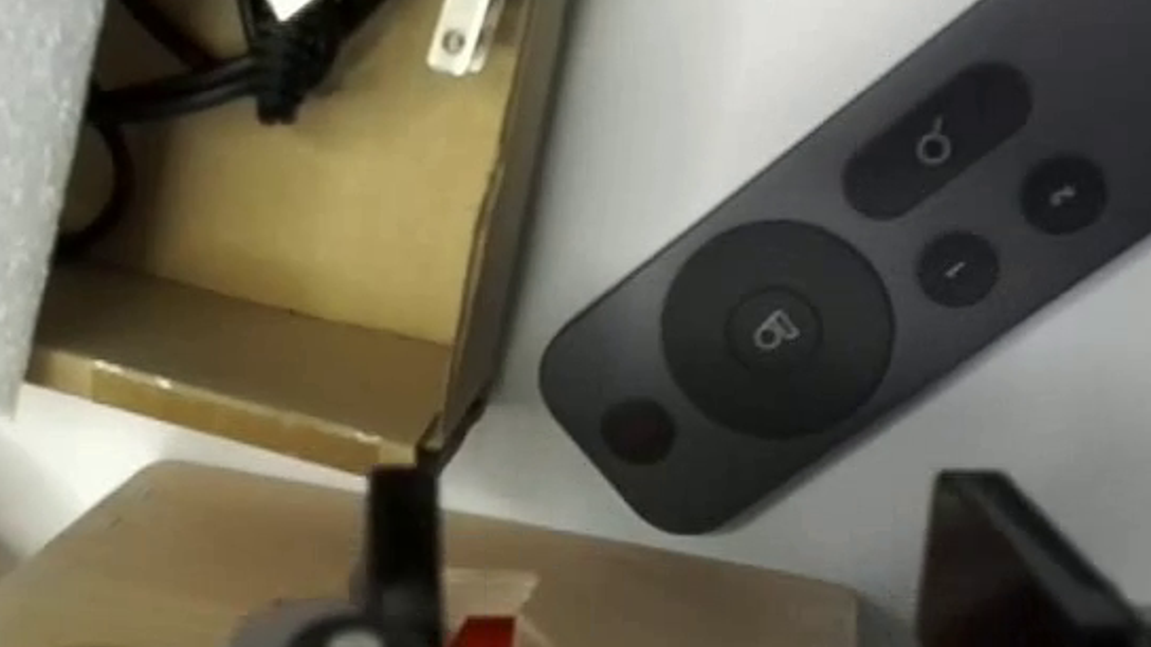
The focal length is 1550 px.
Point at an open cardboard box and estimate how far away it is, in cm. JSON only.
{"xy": [299, 360], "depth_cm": 28.1}
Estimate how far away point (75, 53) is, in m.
0.238
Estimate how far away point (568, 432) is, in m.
0.290
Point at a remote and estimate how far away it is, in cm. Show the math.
Location: (955, 189)
Endpoints: (869, 87), (1042, 308)
Size in the image = sqrt((1042 - 869)^2 + (308 - 87)^2) = 281 px
Physical size: about 4.7 cm
Distance = focal length * physical size / size in the image = 1550 * 4.7 / 281 = 25.9 cm
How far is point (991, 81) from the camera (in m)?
0.253
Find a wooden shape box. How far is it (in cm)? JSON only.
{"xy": [722, 633], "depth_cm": 26.3}
